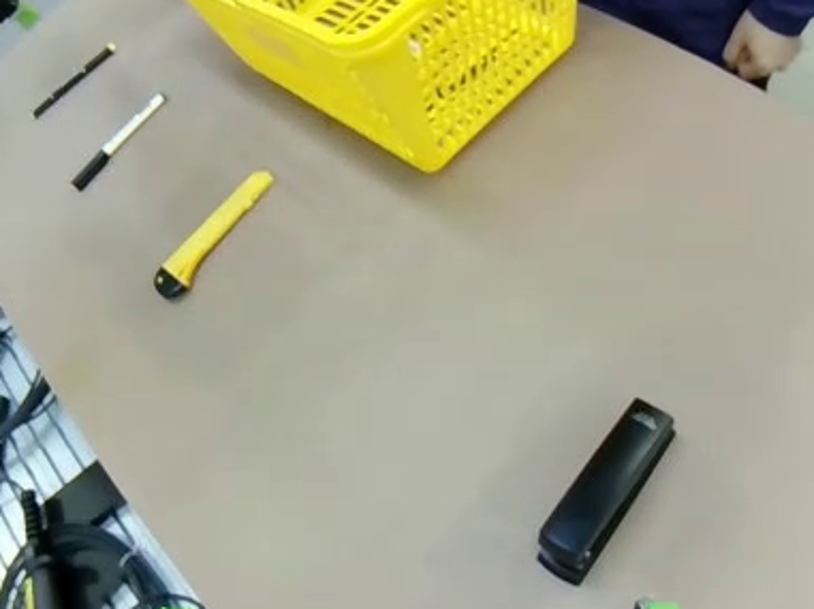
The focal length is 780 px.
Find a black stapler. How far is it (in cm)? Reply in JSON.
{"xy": [607, 490], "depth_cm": 43.8}
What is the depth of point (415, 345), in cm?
58.8
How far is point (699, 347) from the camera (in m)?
0.493
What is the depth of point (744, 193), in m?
0.514
